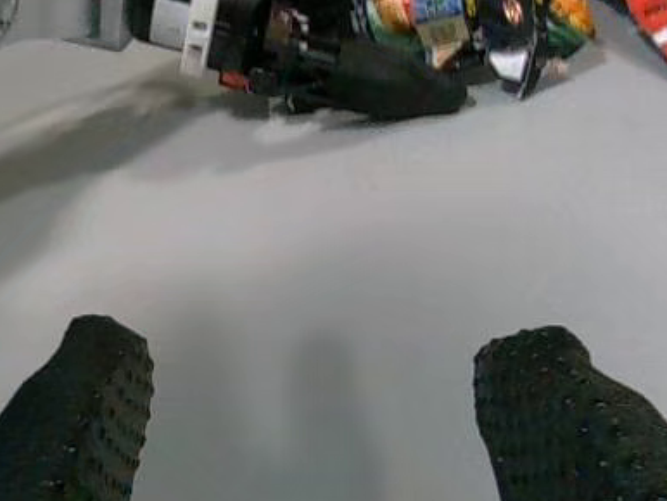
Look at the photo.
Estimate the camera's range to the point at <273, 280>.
232 millimeters
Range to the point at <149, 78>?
370 millimeters
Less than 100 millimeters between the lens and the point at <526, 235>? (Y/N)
N
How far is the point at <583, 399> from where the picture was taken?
78 millimeters
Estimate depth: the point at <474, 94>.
300 millimeters
